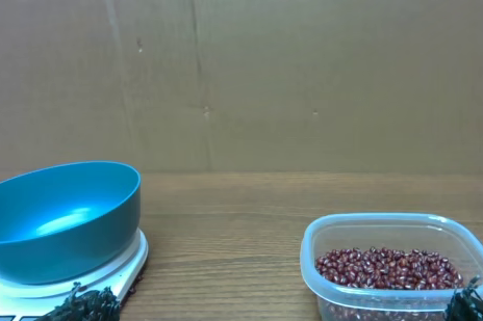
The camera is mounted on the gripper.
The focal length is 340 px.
If the two vertical halves of the frame changed places, would the blue bowl located at (x=49, y=222) be found to the right of the centre line?
Answer:
Yes
Would lifting the blue bowl located at (x=49, y=222) straight up in the picture leave it on the right side of the image?
Answer:
No
